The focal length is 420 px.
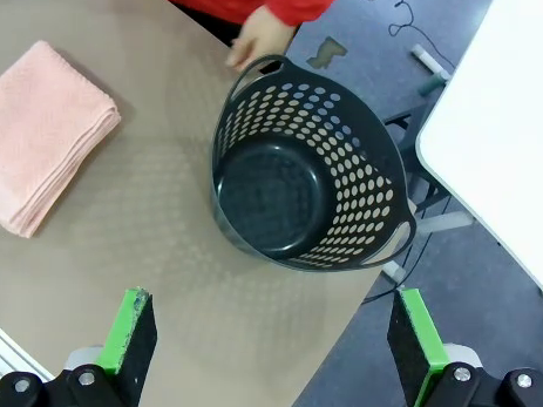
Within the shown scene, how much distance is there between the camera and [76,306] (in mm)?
573

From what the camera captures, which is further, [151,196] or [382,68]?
[382,68]

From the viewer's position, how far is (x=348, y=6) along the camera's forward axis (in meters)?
1.91

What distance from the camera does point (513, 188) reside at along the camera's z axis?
0.85 meters

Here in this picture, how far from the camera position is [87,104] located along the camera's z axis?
1.853ft

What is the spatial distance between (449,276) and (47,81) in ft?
5.74

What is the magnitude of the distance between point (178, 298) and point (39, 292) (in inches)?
8.48

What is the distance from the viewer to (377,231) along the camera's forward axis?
53.4cm

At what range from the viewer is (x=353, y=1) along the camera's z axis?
75.65 inches

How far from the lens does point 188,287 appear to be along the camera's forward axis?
62.5 centimetres

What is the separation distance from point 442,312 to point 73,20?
176.3cm

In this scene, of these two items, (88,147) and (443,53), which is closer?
(88,147)

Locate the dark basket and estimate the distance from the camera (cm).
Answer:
[309, 183], 70.2 cm

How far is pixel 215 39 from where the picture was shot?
0.71 m

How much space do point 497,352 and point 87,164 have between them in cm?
200.3

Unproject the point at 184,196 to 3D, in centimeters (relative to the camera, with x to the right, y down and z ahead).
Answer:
(-13.4, -1.1, 64.7)

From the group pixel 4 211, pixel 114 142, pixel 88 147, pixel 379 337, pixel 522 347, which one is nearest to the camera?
pixel 4 211

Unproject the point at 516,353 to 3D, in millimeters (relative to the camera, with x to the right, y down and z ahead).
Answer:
(1259, 775, 1832)
